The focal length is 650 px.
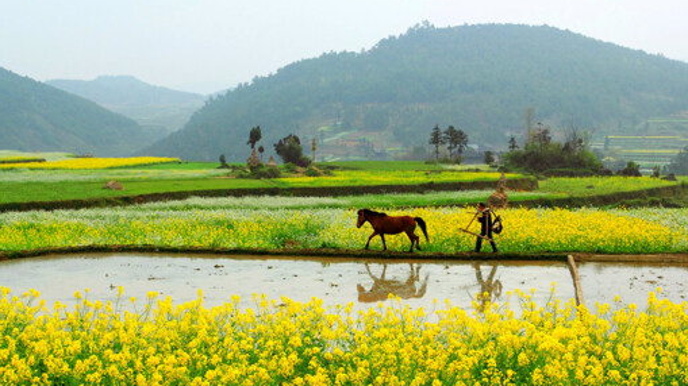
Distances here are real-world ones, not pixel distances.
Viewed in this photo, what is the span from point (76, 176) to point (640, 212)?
154 feet

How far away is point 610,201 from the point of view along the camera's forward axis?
46.3 m

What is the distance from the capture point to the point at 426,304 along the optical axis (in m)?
13.6

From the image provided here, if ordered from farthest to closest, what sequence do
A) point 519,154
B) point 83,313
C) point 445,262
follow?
point 519,154 → point 445,262 → point 83,313

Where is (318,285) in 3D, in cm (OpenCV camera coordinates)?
(-62, 223, 1551)

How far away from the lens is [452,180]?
52.2m

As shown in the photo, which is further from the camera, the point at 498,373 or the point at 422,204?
the point at 422,204

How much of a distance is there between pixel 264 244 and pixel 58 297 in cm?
797

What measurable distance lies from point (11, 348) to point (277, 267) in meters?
10.0

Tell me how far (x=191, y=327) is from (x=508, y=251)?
12.6 m

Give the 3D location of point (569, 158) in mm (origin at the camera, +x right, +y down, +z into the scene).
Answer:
(26542, -4045, 76250)

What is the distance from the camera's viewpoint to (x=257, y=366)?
770 centimetres

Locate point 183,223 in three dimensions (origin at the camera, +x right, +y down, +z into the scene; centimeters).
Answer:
(-617, 117, 2471)

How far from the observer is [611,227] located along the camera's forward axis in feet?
71.1

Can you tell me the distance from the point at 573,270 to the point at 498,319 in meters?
8.45

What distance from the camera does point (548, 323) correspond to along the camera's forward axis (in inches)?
362

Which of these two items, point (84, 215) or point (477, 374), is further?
point (84, 215)

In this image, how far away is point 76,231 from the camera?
23.6 meters

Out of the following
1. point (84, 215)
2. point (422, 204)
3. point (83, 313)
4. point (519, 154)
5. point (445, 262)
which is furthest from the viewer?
point (519, 154)

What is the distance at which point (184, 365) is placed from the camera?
7806 millimetres

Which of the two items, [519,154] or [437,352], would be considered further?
[519,154]

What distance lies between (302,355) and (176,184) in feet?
136

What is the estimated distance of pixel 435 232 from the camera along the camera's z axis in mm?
21572
